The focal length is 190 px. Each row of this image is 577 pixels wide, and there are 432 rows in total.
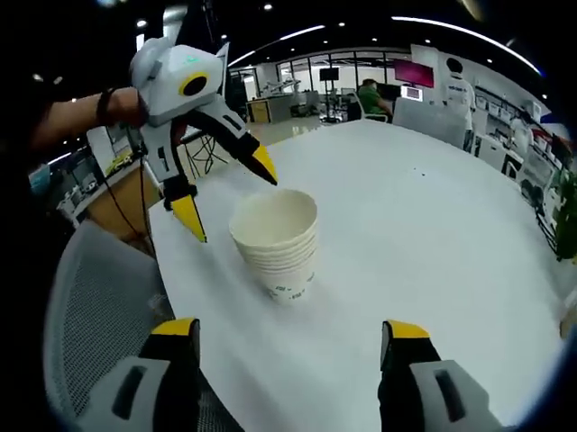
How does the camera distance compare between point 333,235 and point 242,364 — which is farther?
point 333,235

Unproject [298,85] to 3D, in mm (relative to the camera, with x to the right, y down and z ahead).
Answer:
(254, -4232, 4402)

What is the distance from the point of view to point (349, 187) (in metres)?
0.383

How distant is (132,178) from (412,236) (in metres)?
1.876

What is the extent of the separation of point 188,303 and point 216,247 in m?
0.106

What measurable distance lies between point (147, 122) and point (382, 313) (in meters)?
0.320

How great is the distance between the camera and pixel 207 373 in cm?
15.2

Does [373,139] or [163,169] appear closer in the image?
[163,169]

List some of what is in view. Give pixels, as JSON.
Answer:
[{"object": "pink screen", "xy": [420, 74]}]

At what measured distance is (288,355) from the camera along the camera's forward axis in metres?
0.167

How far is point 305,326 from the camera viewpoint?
0.628ft

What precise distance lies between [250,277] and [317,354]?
0.134 metres

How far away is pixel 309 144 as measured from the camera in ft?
2.030

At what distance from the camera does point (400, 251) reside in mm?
247

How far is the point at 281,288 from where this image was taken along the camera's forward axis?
178mm

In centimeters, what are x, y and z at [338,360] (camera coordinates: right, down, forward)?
(5.0, 13.6, 15.7)

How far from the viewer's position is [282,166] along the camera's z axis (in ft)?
1.620

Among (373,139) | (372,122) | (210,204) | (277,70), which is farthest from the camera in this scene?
(277,70)
